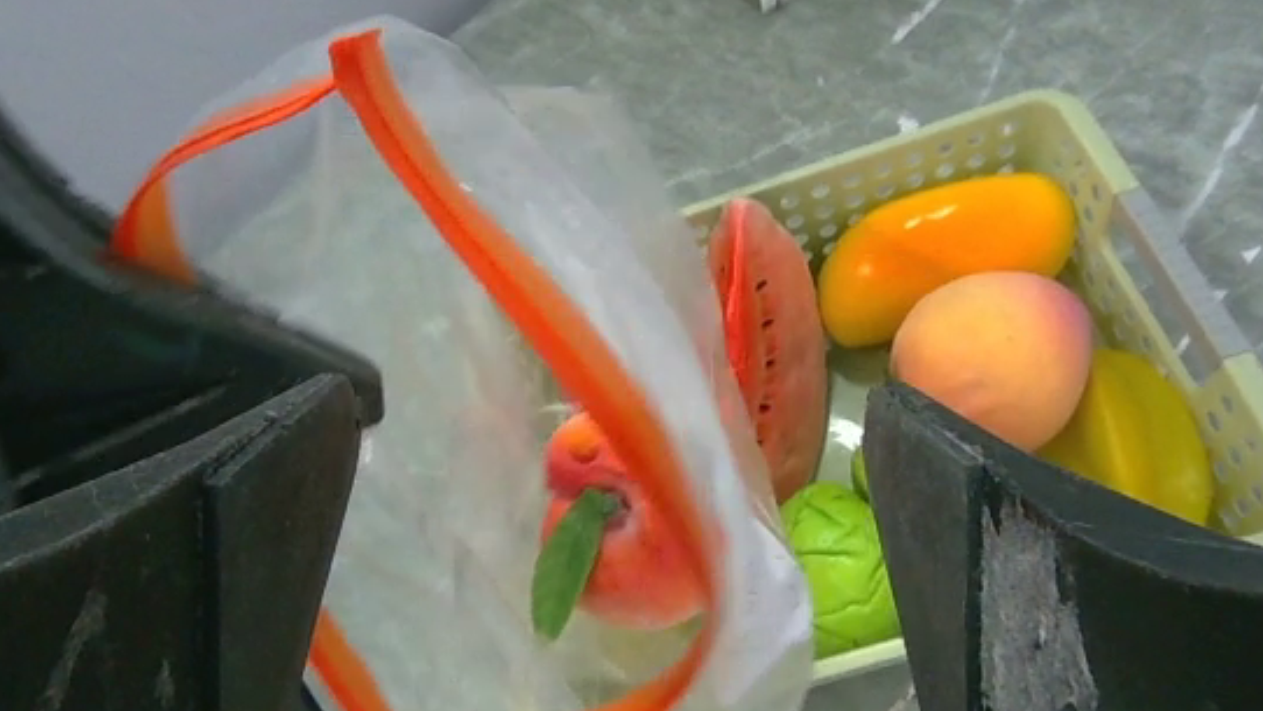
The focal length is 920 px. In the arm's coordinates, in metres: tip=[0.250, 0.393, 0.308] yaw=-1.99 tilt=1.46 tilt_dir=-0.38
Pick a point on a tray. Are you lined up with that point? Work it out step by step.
Tray: pixel (1222, 411)
Going straight down, the gripper lands at: (690, 482)
Offset right in the picture ≈ 0.157 m
Offset up in the picture ≈ 0.078 m
Picture right, in the arm's axes = (cos(yaw), sin(yaw)) = (cos(-1.99), sin(-1.99)) = (-0.407, -0.913)
Picture up, in the arm's axes = (-sin(yaw), cos(yaw)) = (0.913, -0.407)
Move = offset right · picture right + offset up · picture up = 0.157 · (-0.407, -0.913) + 0.078 · (0.913, -0.407) = (0.007, -0.175) m
Target = tip + move = (0.250, 0.393) + (0.007, -0.175) = (0.257, 0.218) m
Length of the move = √(0.007² + (-0.175)²) = 0.175 m
Lined up (within 0.02 m)? 0.175 ≥ 0.02, so no
